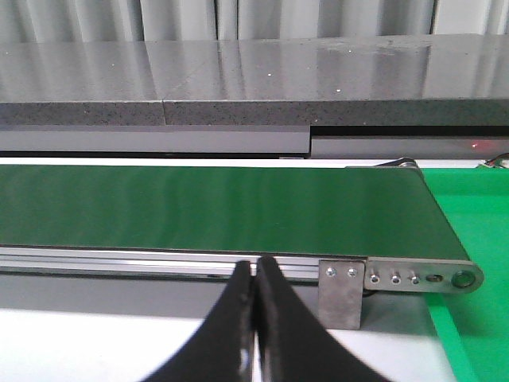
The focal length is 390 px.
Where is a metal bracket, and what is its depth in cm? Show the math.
Location: (339, 276)
Edges: (319, 293), (362, 295)
Span in the image = √((362 - 319)² + (295 - 293)²) = 43 px
Physical span ≈ 3.2 cm
Depth = focal length · physical span / span in the image = 390 · 3.2 / 43 = 29.0 cm
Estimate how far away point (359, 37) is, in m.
1.139
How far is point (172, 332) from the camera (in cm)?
32.4
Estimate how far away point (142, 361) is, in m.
0.300
